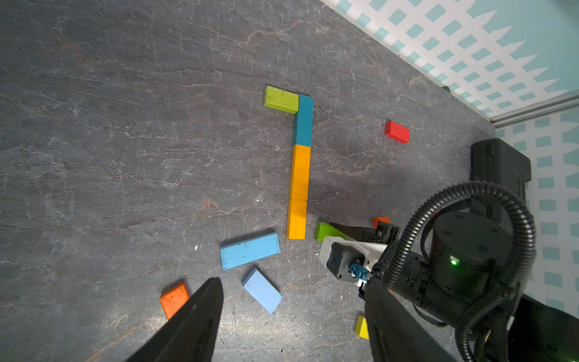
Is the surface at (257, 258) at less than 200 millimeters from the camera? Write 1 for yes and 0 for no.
0
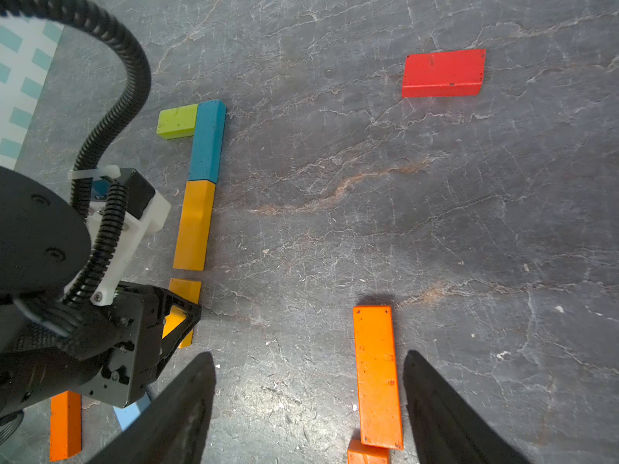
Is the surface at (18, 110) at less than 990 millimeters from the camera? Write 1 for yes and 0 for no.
1
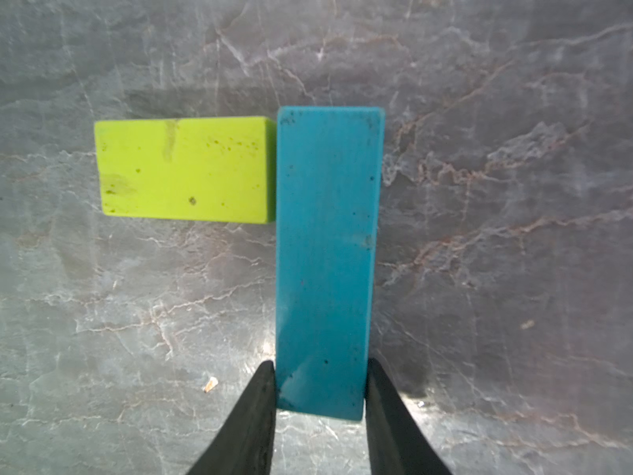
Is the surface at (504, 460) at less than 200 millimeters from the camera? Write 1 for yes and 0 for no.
1
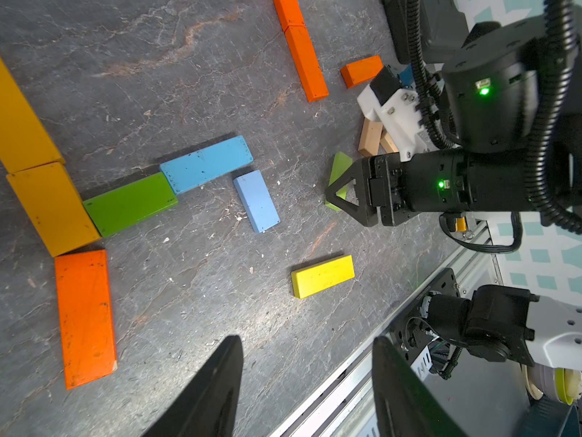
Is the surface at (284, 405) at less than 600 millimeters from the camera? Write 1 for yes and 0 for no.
1
